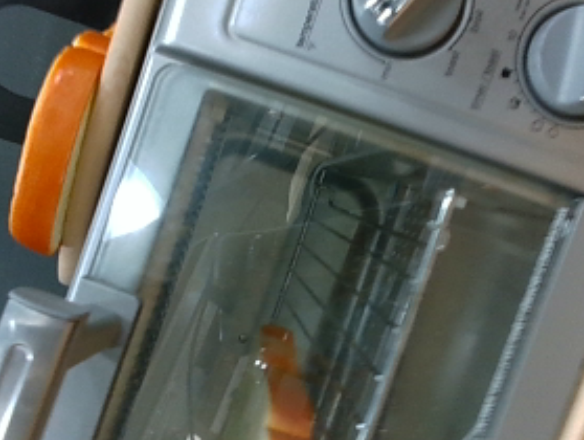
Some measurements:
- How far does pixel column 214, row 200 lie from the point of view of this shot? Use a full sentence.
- The depth of pixel column 214, row 200 is 0.242 meters.
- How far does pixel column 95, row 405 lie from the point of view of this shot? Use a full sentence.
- The depth of pixel column 95, row 405 is 0.226 meters.
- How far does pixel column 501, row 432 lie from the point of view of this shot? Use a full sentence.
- The depth of pixel column 501, row 432 is 0.229 meters.
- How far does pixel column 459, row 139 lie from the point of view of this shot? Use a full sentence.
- The depth of pixel column 459, row 139 is 0.212 meters.
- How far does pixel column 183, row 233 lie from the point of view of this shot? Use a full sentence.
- The depth of pixel column 183, row 233 is 0.235 meters.
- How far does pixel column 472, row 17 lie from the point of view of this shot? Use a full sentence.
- The depth of pixel column 472, row 17 is 0.207 meters.
